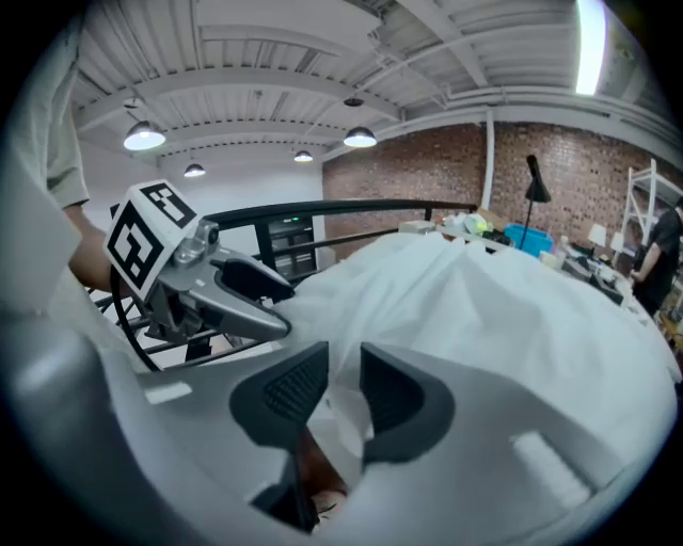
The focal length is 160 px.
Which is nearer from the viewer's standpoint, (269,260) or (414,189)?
(269,260)

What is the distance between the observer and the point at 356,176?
440.0cm

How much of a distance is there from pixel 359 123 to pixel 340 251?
4263 mm

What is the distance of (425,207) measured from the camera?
129.6 cm

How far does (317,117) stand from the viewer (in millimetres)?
3080

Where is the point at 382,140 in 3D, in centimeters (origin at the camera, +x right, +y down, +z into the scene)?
(95.3, -304.5, 326.7)

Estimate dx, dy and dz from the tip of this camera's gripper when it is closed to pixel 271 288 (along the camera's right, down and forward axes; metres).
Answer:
(-0.086, -0.023, 0.091)

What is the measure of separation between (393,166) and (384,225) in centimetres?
143.7

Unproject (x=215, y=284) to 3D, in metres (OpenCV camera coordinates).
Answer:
(-0.114, 0.017, 0.120)

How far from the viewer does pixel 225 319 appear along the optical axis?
111 mm

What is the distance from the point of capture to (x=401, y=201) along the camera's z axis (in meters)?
1.094

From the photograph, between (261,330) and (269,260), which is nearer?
(261,330)

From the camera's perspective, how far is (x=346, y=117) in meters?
3.126

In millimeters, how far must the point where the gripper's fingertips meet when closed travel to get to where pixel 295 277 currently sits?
823

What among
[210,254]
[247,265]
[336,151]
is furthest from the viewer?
[336,151]

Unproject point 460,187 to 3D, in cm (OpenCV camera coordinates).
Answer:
(200.7, -134.4, 223.6)

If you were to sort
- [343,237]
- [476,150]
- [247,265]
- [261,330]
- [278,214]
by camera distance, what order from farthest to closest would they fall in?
[476,150], [343,237], [278,214], [247,265], [261,330]

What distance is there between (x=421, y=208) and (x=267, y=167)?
5.458 meters

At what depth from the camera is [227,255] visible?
0.169 metres

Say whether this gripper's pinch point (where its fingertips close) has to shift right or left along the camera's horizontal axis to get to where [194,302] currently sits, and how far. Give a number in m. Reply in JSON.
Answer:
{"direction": "left", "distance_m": 0.111}

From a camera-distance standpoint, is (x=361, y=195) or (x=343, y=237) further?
(x=361, y=195)

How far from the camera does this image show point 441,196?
258.3 cm

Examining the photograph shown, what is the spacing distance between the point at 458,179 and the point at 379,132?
2.131m

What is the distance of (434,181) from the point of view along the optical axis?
8.520 ft

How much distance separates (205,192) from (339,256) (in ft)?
17.093

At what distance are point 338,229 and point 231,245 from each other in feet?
12.758
